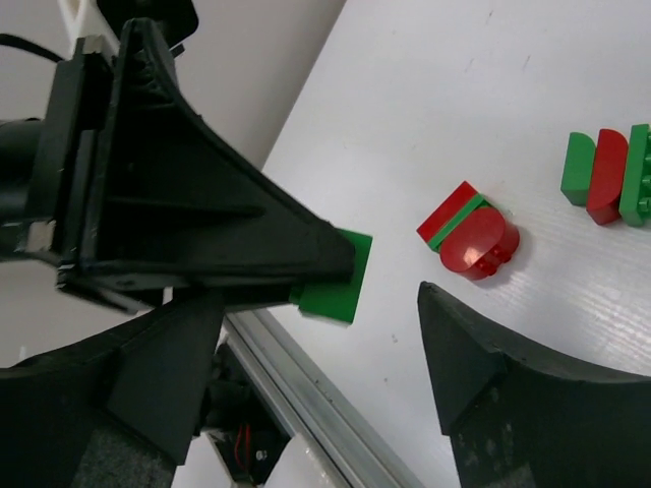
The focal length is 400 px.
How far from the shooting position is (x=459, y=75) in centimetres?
43.7

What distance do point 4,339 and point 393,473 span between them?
2.034 ft

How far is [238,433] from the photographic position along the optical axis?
49.4cm

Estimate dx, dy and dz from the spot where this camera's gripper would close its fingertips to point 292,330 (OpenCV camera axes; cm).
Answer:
(-4.7, 9.5, 35.7)

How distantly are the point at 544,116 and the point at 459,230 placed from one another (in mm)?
131

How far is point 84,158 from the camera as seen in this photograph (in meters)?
0.124

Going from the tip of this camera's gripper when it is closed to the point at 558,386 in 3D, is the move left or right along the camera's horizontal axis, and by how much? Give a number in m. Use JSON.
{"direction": "right", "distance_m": 0.038}

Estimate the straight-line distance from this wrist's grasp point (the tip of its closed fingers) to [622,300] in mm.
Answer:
242

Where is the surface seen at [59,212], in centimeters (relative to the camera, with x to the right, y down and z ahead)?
(-8.2, -0.8, 11.8)

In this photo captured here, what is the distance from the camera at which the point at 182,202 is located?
0.128 metres

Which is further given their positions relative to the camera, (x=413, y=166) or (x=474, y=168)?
(x=413, y=166)

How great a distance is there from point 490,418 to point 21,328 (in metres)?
0.756

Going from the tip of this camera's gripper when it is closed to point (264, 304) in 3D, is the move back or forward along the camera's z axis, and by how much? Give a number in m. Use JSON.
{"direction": "forward", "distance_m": 0.019}

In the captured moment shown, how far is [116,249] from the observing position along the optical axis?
12.2 cm

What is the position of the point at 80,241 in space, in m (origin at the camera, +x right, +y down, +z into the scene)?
(-0.074, 0.000, 0.115)

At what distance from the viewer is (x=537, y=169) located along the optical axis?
13.55 inches

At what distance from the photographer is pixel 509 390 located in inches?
2.83

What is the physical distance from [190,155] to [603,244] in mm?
294

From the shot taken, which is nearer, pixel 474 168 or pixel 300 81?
pixel 474 168

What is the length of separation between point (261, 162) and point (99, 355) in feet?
2.240

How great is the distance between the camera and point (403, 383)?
0.374 meters

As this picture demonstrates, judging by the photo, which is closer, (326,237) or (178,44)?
(326,237)

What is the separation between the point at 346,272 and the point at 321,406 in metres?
0.352

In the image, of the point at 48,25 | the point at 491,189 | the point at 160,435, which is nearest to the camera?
the point at 160,435

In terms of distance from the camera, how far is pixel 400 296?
40.6 cm

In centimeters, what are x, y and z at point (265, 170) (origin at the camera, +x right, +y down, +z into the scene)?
(-11.5, -12.0, 67.4)

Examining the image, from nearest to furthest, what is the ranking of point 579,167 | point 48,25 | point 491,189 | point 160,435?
point 160,435 → point 579,167 → point 491,189 → point 48,25
